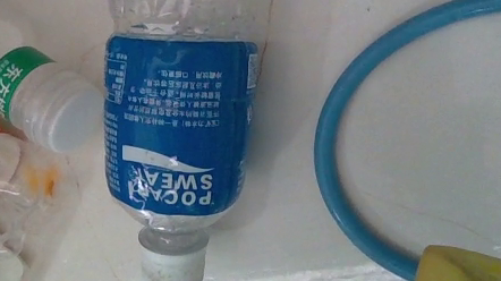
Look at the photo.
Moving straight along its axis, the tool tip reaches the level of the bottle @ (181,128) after 7.3 centimeters.
